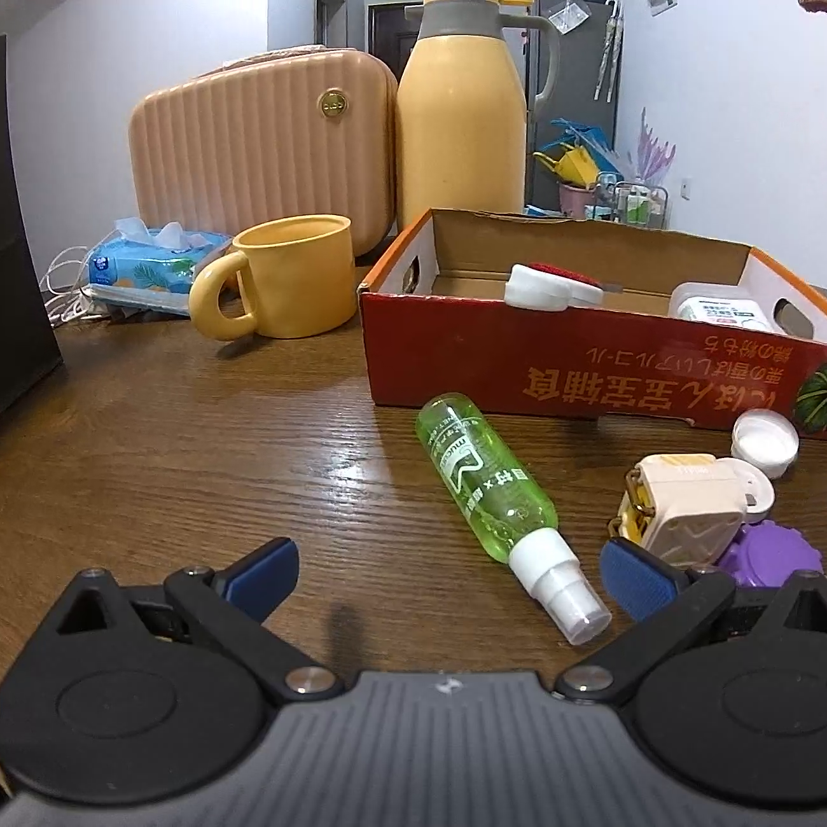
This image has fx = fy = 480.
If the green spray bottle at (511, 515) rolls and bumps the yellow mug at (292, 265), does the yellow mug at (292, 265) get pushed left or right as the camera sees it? Left.
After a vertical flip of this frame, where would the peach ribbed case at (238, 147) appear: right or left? Left.
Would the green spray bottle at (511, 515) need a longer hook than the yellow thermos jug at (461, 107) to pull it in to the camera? No.
